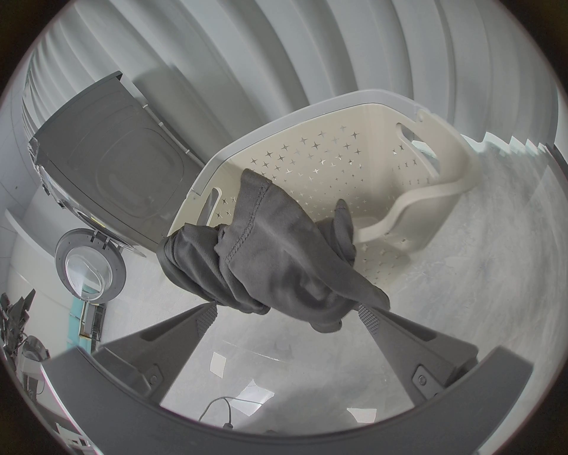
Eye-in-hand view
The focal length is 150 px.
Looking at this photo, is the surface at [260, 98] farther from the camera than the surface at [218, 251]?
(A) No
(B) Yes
B

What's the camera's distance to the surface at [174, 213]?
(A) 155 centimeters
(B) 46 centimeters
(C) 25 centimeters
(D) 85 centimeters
B

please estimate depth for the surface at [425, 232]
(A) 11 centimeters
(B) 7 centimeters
A

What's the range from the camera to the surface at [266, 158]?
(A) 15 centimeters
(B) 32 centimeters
B

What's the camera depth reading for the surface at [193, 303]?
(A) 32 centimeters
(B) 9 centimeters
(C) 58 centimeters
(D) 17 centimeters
C

